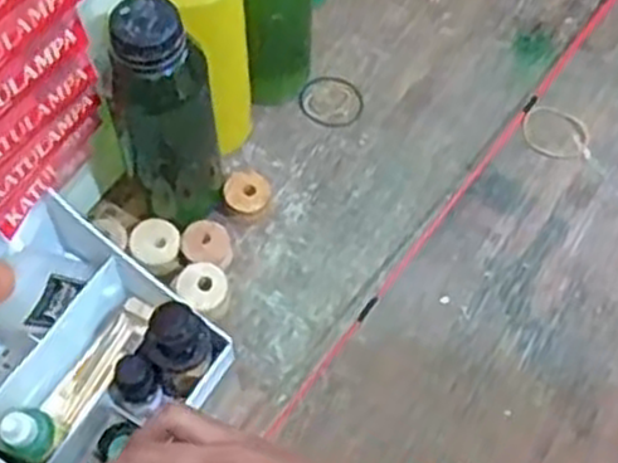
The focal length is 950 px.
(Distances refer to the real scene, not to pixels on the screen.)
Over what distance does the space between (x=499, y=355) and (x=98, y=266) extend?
276 mm

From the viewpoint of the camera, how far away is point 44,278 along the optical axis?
21.40 inches

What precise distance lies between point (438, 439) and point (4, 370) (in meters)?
0.286

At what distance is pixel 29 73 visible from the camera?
1.593 feet

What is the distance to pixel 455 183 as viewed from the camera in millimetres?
700

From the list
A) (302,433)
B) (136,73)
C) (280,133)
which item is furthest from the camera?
(280,133)

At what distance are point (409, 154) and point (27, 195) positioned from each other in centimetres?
28.7

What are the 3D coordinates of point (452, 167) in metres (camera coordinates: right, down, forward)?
(0.107, -0.047, 0.706)

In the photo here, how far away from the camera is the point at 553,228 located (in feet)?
2.241

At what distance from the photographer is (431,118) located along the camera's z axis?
0.720m

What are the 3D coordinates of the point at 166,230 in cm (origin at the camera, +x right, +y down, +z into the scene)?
(-9.7, 0.0, 64.5)

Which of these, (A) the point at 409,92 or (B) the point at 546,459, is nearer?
(B) the point at 546,459

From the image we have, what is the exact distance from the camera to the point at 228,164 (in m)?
0.700

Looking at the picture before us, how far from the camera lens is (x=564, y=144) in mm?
715

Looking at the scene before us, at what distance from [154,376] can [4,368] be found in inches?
4.68

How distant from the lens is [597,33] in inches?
29.96

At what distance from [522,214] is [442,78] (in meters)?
0.129

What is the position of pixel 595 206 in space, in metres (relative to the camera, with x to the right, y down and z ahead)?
(0.210, -0.018, 0.696)

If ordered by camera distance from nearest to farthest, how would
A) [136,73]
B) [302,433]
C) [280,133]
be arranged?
[136,73] < [302,433] < [280,133]

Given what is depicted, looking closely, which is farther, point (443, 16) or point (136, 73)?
point (443, 16)

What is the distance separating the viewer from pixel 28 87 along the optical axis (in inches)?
19.33

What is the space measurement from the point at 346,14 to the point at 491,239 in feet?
0.744
